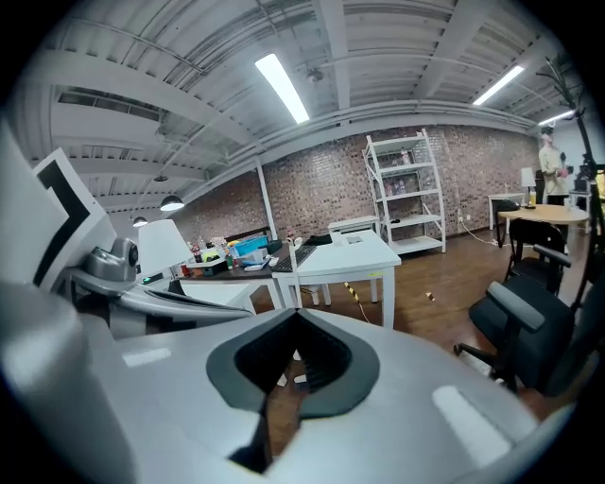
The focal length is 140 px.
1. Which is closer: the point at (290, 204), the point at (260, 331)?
The point at (260, 331)
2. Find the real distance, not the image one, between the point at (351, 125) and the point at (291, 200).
About 1.94m
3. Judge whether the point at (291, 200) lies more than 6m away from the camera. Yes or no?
No
